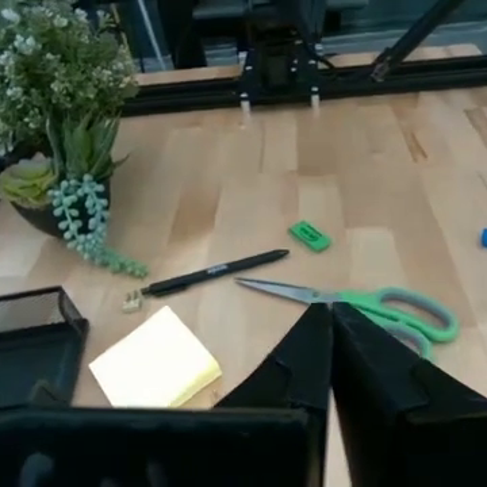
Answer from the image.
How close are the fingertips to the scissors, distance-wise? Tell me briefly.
That's about 261 millimeters.
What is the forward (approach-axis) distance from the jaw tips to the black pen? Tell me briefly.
274 millimeters more.
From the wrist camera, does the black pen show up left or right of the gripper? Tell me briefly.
Left for the black pen.
